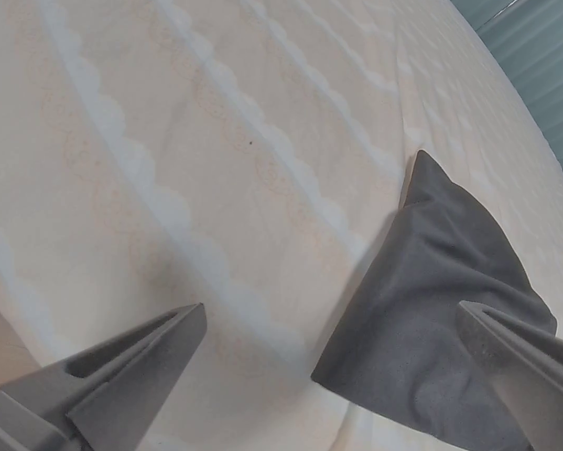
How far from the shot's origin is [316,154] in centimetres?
17.5

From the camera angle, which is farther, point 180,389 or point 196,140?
point 196,140

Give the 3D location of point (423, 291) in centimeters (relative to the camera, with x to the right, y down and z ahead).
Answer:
(8.8, 4.4, 15.7)

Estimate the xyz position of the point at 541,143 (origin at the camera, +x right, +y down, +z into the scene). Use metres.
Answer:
(1.005, -0.283, 0.725)

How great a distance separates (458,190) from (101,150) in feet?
0.88

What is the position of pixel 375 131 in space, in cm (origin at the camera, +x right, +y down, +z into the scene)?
(7.7, -7.7, 20.8)

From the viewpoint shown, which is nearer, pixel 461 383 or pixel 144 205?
pixel 144 205

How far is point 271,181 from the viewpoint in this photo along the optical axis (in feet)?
0.51

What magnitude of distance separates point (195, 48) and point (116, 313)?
0.510 feet

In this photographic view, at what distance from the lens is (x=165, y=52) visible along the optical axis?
0.14 m

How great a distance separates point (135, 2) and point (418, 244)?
0.25 metres

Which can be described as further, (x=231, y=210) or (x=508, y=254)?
(x=508, y=254)

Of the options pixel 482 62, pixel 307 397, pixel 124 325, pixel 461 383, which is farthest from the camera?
pixel 482 62

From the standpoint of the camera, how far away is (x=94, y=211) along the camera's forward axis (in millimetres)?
111

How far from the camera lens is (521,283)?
0.21 m

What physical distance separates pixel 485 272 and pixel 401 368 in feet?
0.41

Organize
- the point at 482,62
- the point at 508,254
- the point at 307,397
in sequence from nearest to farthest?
the point at 307,397
the point at 508,254
the point at 482,62

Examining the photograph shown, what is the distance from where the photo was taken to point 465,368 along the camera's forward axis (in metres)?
0.16

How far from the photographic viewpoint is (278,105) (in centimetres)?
17.1

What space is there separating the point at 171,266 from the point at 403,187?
17.6 cm

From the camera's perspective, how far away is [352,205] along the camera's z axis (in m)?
0.18

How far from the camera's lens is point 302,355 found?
13.6 centimetres

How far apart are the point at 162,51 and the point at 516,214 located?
1.582 ft
